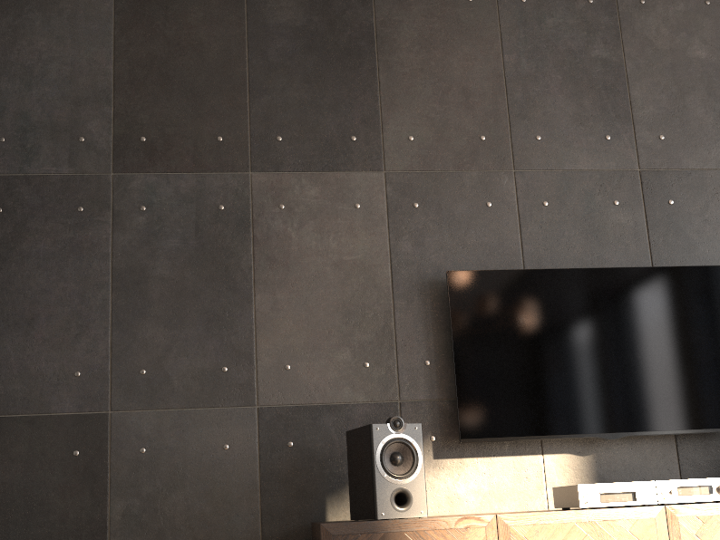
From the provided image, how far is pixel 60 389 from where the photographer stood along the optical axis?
3134 mm

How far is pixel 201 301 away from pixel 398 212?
93 cm

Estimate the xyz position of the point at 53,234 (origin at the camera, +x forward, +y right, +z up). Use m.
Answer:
(3.32, -1.27, 0.15)

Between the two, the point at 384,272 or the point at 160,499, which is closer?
the point at 160,499

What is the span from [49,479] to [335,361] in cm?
122

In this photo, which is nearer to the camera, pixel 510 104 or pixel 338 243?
pixel 338 243

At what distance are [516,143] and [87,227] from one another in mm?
1911

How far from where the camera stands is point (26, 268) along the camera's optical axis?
128 inches

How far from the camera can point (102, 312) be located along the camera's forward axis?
324cm

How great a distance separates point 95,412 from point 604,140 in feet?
8.29

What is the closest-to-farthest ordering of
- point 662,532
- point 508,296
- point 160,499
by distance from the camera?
point 662,532 → point 160,499 → point 508,296

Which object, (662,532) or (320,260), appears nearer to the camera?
(662,532)

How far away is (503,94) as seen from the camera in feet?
12.3

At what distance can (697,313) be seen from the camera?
346cm

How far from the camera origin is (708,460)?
11.0 ft

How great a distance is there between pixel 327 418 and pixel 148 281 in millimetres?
934

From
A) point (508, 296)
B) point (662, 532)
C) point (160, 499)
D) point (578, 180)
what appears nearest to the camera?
point (662, 532)

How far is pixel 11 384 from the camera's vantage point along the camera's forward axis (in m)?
3.12

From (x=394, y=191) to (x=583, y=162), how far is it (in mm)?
880

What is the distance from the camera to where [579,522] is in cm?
270

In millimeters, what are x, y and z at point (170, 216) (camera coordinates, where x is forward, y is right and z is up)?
(3401, -803, 226)

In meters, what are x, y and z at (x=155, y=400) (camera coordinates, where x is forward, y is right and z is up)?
(3.16, -0.82, -0.52)

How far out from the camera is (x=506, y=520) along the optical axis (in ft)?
8.76
